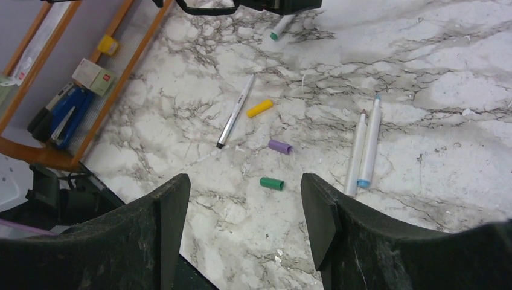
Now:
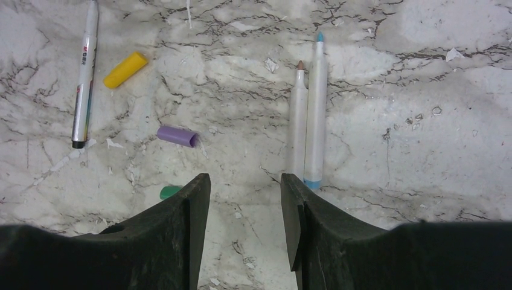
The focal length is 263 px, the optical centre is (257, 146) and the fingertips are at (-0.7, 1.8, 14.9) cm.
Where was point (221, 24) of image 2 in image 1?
[320, 89]
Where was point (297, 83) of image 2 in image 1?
[360, 120]
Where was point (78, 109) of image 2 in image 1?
[226, 126]
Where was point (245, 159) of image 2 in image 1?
[320, 165]
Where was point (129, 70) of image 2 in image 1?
[261, 108]
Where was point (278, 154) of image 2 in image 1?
[342, 164]
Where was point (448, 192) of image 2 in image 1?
[469, 203]
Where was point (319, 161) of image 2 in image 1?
[369, 170]
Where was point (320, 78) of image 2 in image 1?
[375, 118]
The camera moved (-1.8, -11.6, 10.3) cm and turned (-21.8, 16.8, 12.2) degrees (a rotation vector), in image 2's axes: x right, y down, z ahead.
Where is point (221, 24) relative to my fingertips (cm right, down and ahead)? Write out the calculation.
Same point in image 1: (320, 89)
Lens distortion: small
With the camera's turn undone = (320, 89) rotated by (21.8, -16.8, -12.2) degrees = (218, -35)
Disparity in y = -35 - 24 = -59 px
Pixels from centre = -35 - 146 = -181 px
Depth = (focal length × move down - pixels from centre × move ahead) / disparity = (263 × (-11.6) - (-181) × 10.3) / (-59) = (-3050.8 - (-1864.3)) / (-59) = -1186.5 / (-59) = 20.1 cm
Right of the camera = (x - centre x) × depth / focal length = (221 - 257) × 20.1 / 263 = -2.8 cm
Down from the camera = (y - centre y) × depth / focal length = (24 - 146) × 20.1 / 263 = -9.3 cm
From the fingertips = (right, down, depth) - fingertips = (-2.8, -9.3, 20.1) - (-0.7, 1.8, 14.9) = (-2.1, -11.1, 5.2) cm
If I closed now, would that point be between the fingertips? no
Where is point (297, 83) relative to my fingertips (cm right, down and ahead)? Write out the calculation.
Same point in image 1: (360, 120)
Lens distortion: small
With the camera's turn undone = (360, 120) rotated by (21.8, -16.8, -12.2) degrees = (266, 0)
Disparity in y = 0 - 83 = -83 px
Pixels from centre = 0 - 146 = -146 px
Depth = (focal length × move down - pixels from centre × move ahead) / disparity = (263 × (-11.6) - (-146) × 10.3) / (-83) = (-3050.8 - (-1503.8)) / (-83) = -1547 / (-83) = 18.6 cm
Right of the camera = (x - centre x) × depth / focal length = (297 - 257) × 18.6 / 263 = 2.8 cm
Down from the camera = (y - centre y) × depth / focal length = (83 - 146) × 18.6 / 263 = -4.5 cm
From the fingertips = (right, down, depth) - fingertips = (2.8, -4.5, 18.6) - (-0.7, 1.8, 14.9) = (3.5, -6.3, 3.7) cm
If I closed now, would that point be between the fingertips? no
